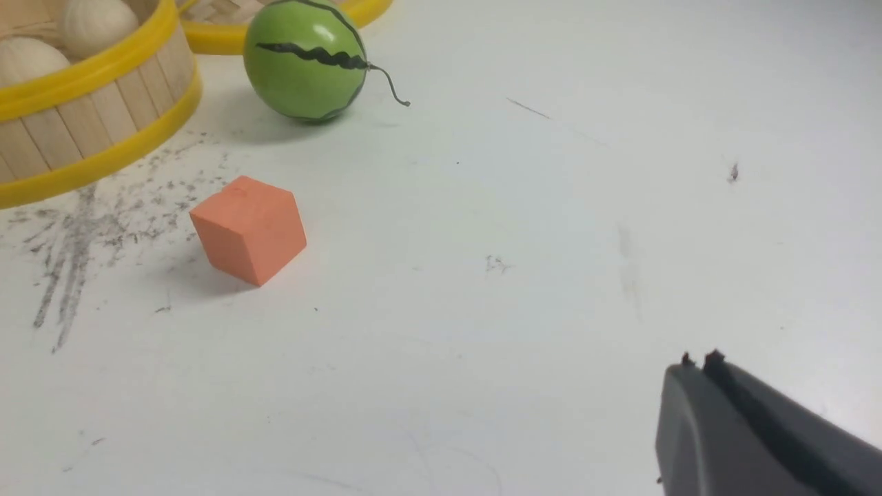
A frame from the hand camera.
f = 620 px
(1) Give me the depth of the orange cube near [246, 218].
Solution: 29.6 cm
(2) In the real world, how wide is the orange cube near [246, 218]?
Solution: 5.4 cm
